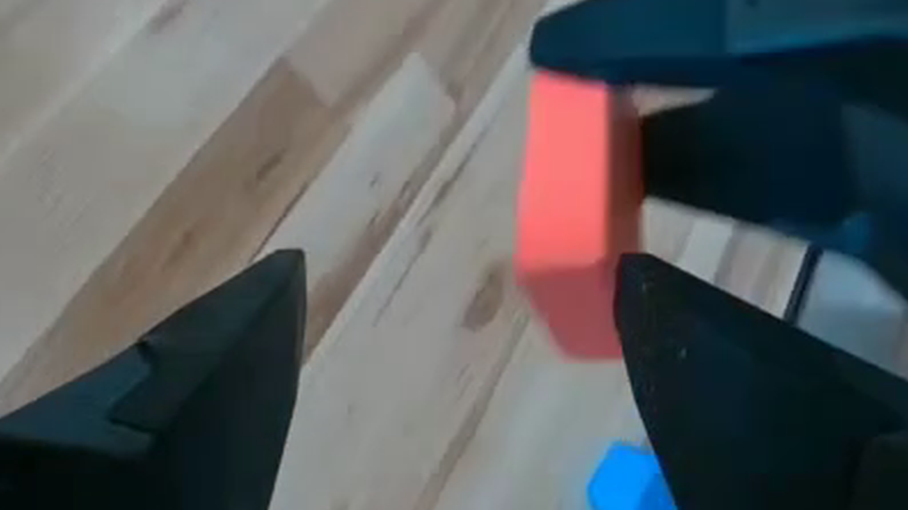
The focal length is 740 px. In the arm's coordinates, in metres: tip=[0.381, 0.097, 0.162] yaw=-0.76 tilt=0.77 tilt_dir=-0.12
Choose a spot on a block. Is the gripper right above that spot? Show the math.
Block: pixel (568, 245)
Where the gripper would land: (119, 251)
Error right in the picture ≈ 0.014 m
Error up in the picture ≈ 0.007 m
Picture right, in the arm's axes = (cos(yaw), sin(yaw)) = (cos(-0.76), sin(-0.76)) = (0.725, -0.689)
Picture up, in the arm's axes = (-sin(yaw), cos(yaw)) = (0.689, 0.725)
Move = error right × picture right + error up × picture up = 0.014 × (0.725, -0.689) + 0.007 × (0.689, 0.725) = (0.015, -0.005) m
Goal = tip + move = (0.381, 0.097) + (0.015, -0.005) = (0.396, 0.092) m
Distance to move = √(0.015² + (-0.005)²) = 0.016 m
Lined up (within 0.02 m)? 0.016 < 0.02, so yes
